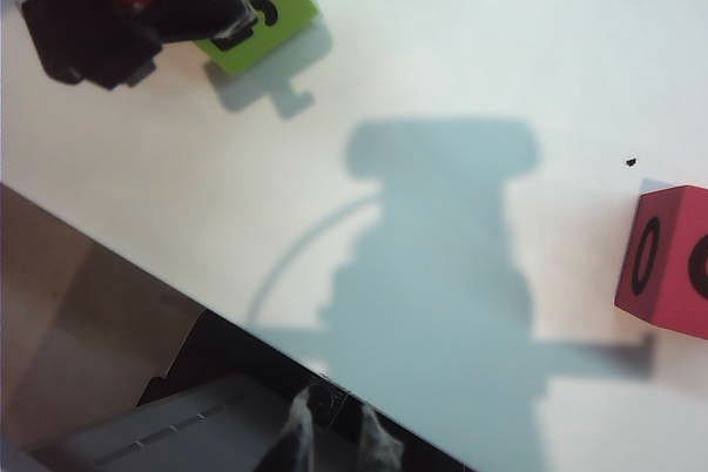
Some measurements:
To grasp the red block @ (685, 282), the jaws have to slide right.
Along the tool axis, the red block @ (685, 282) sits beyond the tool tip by 3.3 inches.
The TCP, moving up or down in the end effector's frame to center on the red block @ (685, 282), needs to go 1.3 inches down.
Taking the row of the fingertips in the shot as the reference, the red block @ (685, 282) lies above it.
